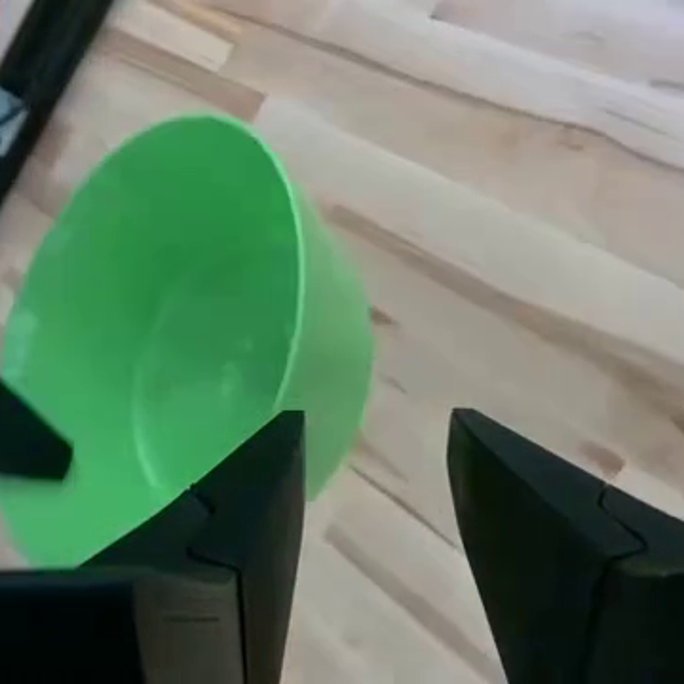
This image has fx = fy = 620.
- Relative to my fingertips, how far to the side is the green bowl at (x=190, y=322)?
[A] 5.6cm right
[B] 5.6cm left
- B
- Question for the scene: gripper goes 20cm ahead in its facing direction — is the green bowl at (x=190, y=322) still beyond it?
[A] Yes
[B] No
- B
